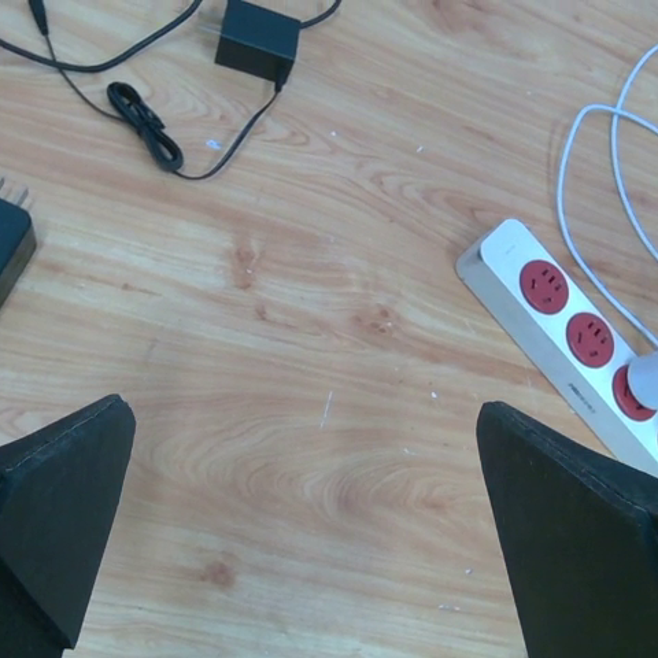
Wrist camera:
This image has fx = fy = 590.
Query: Would a small rightward shift of the gripper, as seen by the wrist camera, take it away from or toward the white power strip?
Result: toward
Query: Gripper shoves the white power strip sideways, camera view: which way does it go, right or left?
Result: right
